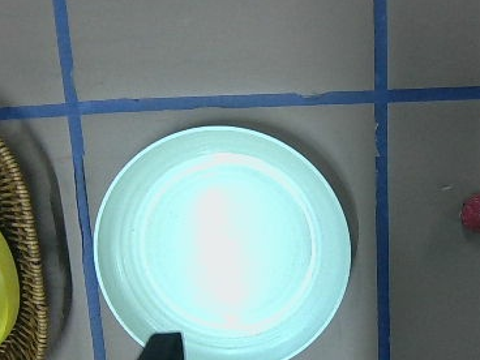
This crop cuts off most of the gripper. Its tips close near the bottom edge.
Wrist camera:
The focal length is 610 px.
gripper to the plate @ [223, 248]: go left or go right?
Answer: Left.
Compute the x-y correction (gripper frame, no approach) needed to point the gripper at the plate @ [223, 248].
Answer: Go 9.7 centimeters left and 6.6 centimeters down.
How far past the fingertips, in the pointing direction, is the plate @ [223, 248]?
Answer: It's 31.6 centimeters.
